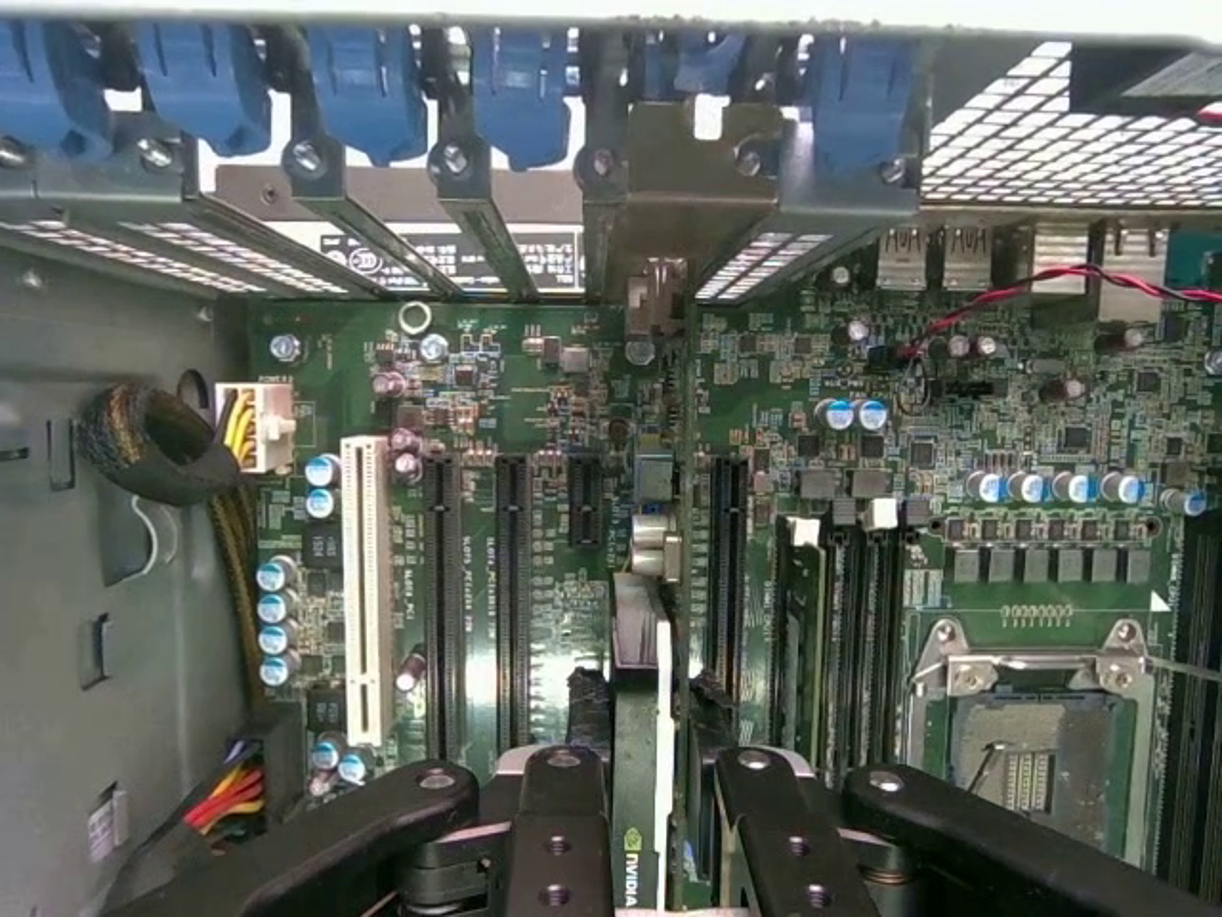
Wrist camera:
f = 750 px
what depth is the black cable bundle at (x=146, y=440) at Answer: approx. 15.3 cm
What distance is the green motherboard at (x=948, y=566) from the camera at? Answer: approx. 22.2 cm
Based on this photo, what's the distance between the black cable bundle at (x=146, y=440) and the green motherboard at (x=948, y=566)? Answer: approx. 21.0 cm
